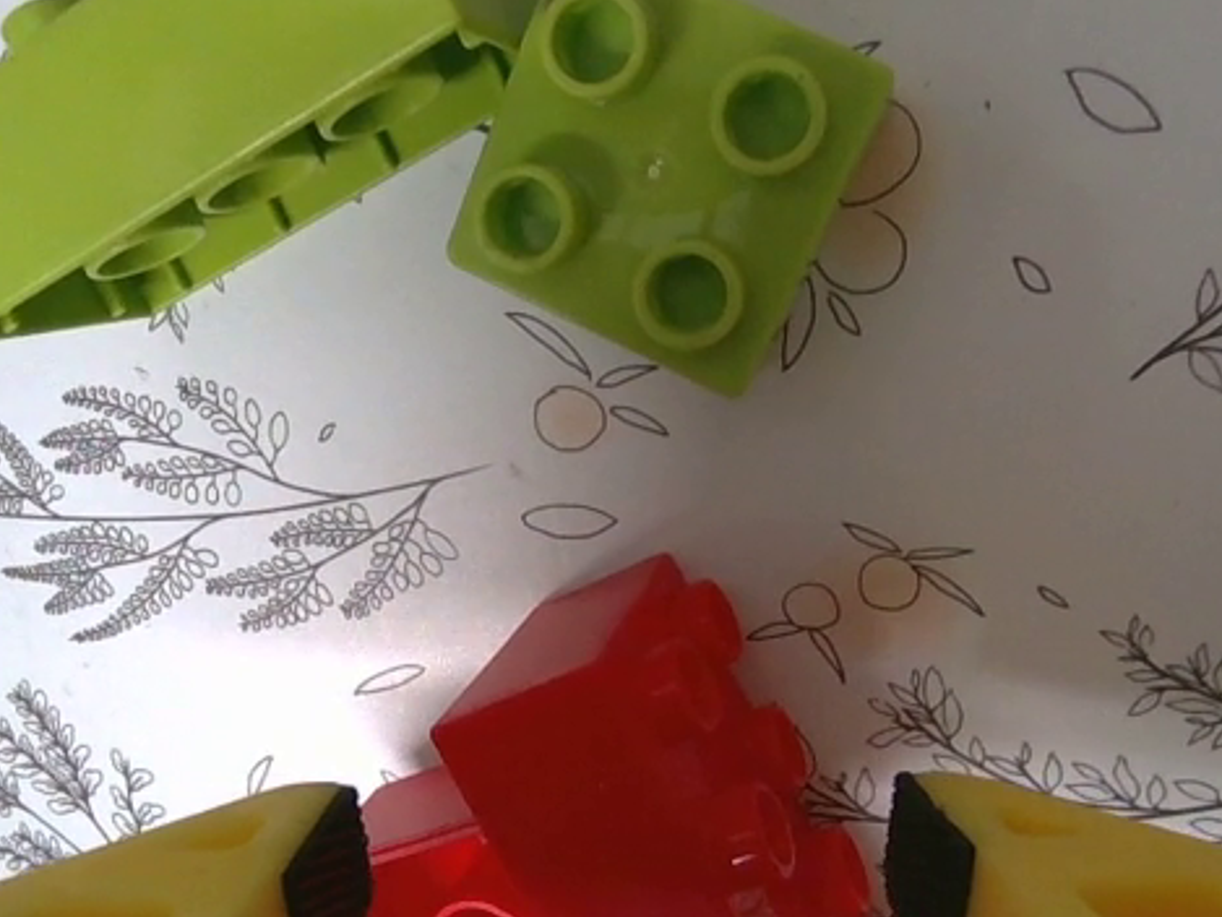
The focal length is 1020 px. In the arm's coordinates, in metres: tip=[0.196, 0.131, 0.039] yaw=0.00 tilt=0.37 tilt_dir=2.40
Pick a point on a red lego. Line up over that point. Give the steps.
Red lego: at (611, 808)
Going straight down, the gripper lands at: (628, 823)
Error right in the image ≈ -0.002 m
Error up in the image ≈ 0.001 m
Image right, in the arm's axes = (cos(yaw), sin(yaw)) = (cos(0.00), sin(0.00)) = (1.000, 0.000)
Image up, in the arm's axes = (-sin(yaw), cos(yaw)) = (0.000, 1.000)
Move = error right · image right + error up · image up = -0.002 · (1.000, 0.000) + 0.001 · (0.000, 1.000) = (-0.002, 0.001) m
Goal = tip + move = (0.196, 0.131) + (-0.002, 0.001) = (0.194, 0.132) m
Distance to move = √((-0.002)² + 0.001²) = 0.002 m
Lined up to begin with (within 0.02 m)? 0.002 < 0.02, so yes
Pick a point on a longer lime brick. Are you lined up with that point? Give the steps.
Longer lime brick: at (303, 32)
Going straight down, the gripper lands at: (628, 823)
Error right in the image ≈ -0.026 m
Error up in the image ≈ 0.070 m
Image right, in the arm's axes = (cos(yaw), sin(yaw)) = (cos(0.00), sin(0.00)) = (1.000, 0.000)
Image up, in the arm's axes = (-sin(yaw), cos(yaw)) = (0.000, 1.000)
Move = error right · image right + error up · image up = -0.026 · (1.000, 0.000) + 0.070 · (0.000, 1.000) = (-0.026, 0.070) m
Goal = tip + move = (0.196, 0.131) + (-0.026, 0.070) = (0.170, 0.201) m
Distance to move = √((-0.026)² + 0.070²) = 0.075 m
Lined up (within 0.02 m)? 0.075 ≥ 0.02, so no
